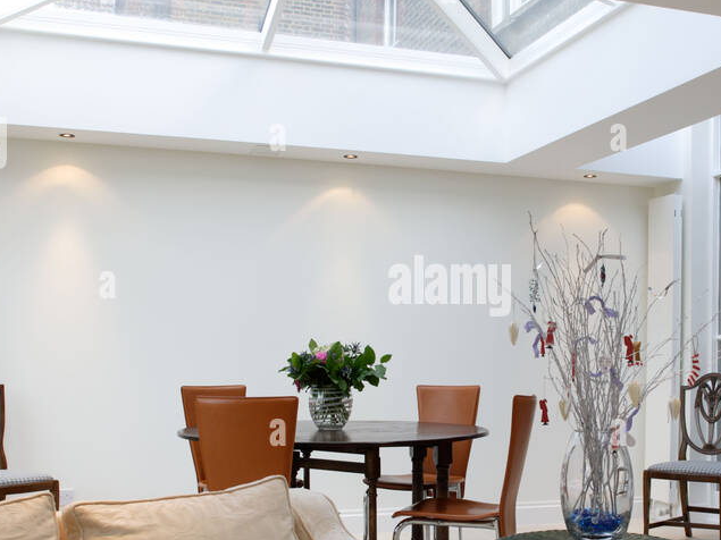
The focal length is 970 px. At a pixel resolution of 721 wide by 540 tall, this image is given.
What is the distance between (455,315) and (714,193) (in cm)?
209

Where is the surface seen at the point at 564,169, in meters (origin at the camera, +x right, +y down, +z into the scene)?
(1.45, -0.71, 6.84)

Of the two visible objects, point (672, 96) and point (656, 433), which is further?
point (656, 433)

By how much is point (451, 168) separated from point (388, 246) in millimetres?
719

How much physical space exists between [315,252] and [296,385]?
1.98 metres

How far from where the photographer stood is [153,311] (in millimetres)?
6403

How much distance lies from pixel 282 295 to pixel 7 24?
89.6 inches

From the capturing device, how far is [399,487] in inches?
196

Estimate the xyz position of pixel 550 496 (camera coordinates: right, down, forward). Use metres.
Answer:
(1.41, 1.68, 7.04)

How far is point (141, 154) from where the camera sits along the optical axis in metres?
6.49

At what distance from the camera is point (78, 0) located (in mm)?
5887

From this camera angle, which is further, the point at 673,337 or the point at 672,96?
the point at 673,337

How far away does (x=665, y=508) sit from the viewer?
270 inches

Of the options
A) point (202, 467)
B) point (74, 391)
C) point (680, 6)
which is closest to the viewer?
point (680, 6)

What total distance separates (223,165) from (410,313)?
1618mm

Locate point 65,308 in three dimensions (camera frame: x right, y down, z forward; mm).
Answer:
(-1832, 248, 6280)

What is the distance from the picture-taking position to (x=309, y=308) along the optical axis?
664 cm

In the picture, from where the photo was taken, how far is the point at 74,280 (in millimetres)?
6307

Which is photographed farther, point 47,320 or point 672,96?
point 47,320

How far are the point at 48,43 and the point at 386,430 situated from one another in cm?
312

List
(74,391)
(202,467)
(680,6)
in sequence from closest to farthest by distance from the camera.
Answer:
1. (680,6)
2. (202,467)
3. (74,391)

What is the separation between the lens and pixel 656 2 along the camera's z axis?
3617mm

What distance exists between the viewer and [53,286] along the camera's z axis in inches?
247
